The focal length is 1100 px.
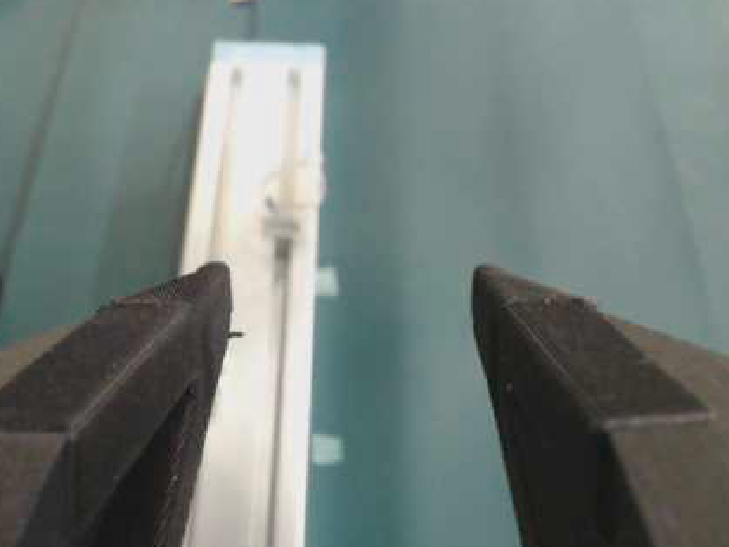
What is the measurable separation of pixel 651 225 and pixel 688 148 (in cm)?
6.6

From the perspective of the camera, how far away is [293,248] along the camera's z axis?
513 mm

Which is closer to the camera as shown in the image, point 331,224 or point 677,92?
point 331,224

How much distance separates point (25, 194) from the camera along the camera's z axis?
0.56 metres

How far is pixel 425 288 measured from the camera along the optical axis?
53.6 centimetres

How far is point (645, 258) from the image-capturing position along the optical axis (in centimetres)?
55.7

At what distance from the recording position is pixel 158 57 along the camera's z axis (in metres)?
0.62

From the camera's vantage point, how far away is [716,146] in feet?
2.01

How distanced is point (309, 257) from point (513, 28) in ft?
0.75

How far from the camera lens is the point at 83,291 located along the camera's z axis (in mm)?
520

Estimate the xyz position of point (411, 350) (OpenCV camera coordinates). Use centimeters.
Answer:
(2.1, 3.5, 51.3)

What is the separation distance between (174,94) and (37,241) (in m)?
0.12

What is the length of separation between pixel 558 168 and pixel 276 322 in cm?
18.8

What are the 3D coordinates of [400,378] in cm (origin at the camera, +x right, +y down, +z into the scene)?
(1.6, 4.7, 50.2)

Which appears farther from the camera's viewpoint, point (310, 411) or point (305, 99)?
point (305, 99)

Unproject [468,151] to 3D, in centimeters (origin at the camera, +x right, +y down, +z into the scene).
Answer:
(5.5, -6.5, 59.5)

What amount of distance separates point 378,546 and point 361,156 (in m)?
0.22

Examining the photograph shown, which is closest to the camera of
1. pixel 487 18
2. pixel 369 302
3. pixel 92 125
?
pixel 369 302

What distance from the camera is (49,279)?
523 mm

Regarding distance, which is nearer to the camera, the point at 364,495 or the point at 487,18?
the point at 364,495

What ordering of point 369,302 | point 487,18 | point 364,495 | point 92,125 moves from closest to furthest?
point 364,495
point 369,302
point 92,125
point 487,18

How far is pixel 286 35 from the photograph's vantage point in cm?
63.8
